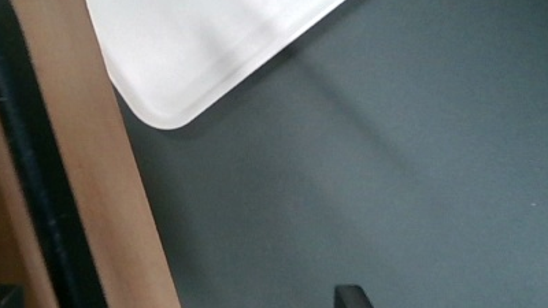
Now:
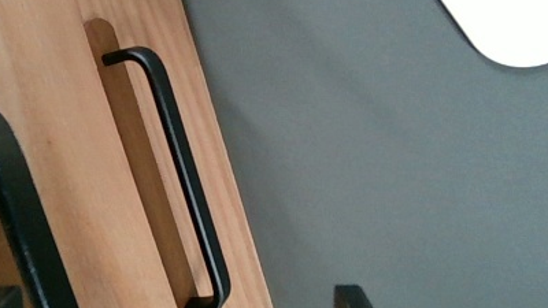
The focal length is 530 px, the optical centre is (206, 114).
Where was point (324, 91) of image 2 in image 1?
hidden
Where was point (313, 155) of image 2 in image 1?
hidden
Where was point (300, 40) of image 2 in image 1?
hidden
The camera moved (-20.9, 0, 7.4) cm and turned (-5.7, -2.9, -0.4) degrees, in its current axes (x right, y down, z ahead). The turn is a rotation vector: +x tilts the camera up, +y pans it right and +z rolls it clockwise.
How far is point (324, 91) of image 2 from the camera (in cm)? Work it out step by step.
In image 1: hidden, so can't triangulate
Estimated depth ≈ 39.7 cm
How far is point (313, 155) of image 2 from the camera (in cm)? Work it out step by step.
In image 1: hidden, so can't triangulate
Estimated depth ≈ 41.3 cm
